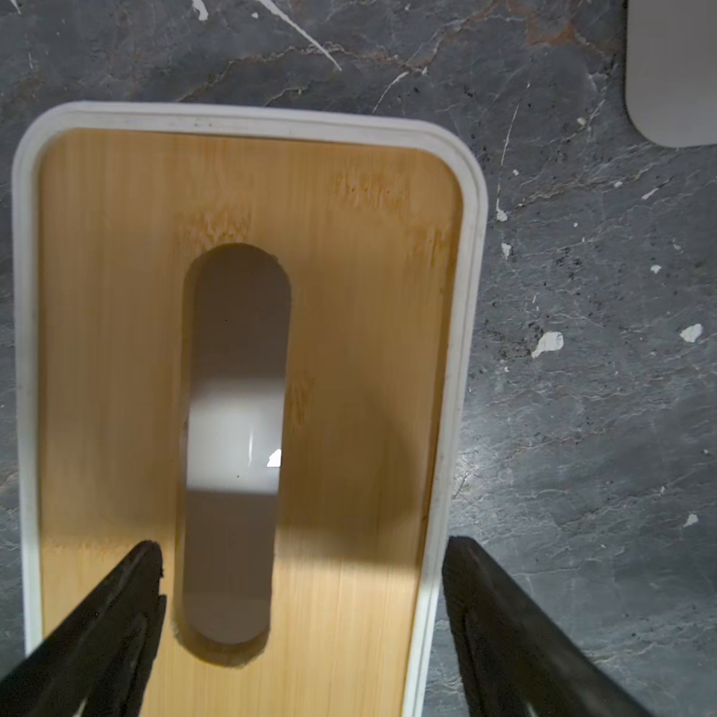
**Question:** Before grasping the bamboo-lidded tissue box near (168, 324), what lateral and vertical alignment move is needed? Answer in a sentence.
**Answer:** Shift 3.3 cm left and 4.8 cm up.

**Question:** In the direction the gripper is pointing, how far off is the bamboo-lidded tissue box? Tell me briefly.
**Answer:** Close to 2.6 cm.

